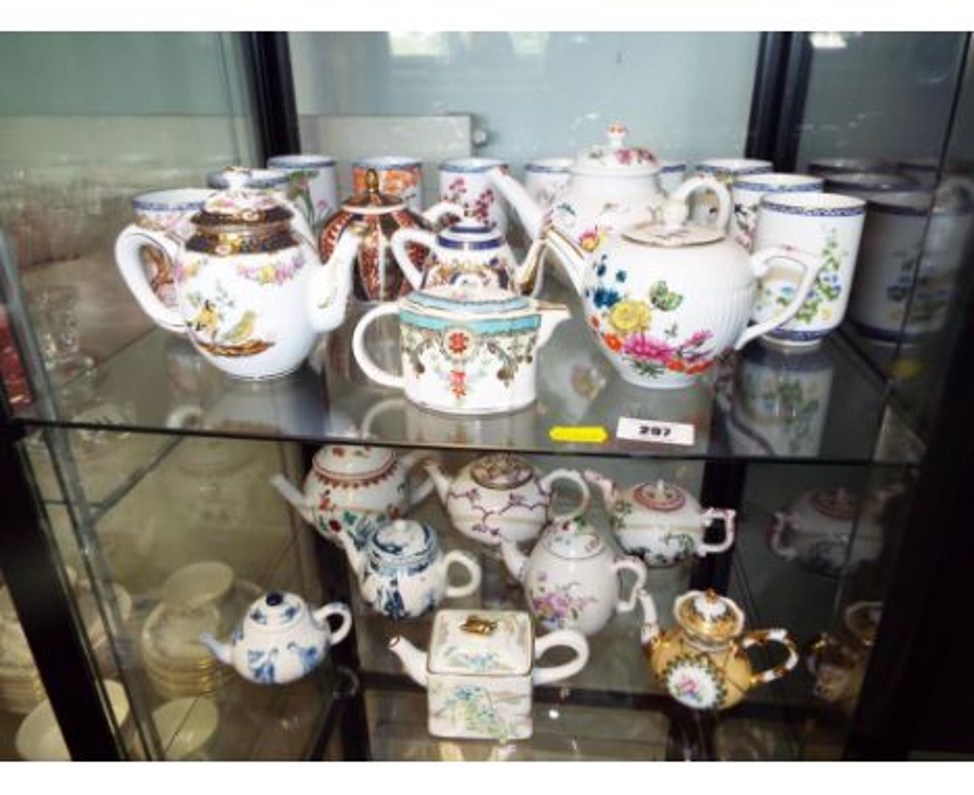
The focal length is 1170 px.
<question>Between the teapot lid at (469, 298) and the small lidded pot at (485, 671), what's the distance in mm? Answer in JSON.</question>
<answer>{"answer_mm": 225}</answer>
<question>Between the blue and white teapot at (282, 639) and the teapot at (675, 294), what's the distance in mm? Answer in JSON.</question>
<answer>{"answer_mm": 309}</answer>
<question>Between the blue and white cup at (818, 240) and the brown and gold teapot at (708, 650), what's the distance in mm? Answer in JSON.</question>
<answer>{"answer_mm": 229}</answer>
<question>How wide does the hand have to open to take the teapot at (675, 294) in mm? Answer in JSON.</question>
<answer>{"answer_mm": 109}</answer>
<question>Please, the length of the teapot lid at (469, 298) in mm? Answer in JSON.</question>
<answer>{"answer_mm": 57}</answer>
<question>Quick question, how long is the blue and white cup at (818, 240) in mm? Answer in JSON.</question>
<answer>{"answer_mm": 77}</answer>
